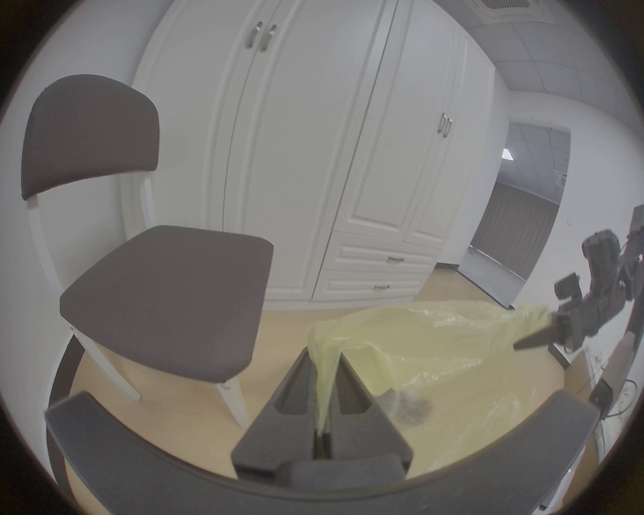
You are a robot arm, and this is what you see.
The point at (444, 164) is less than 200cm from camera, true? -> Yes.
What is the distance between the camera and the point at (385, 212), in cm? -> 71.4cm.
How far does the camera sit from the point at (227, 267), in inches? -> It's about 12.1in away.
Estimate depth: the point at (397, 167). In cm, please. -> The point at (397, 167) sits about 61.9cm away.
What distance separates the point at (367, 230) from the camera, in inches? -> Approximately 28.7in.
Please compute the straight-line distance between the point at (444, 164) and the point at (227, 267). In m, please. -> Estimated: 0.975m.
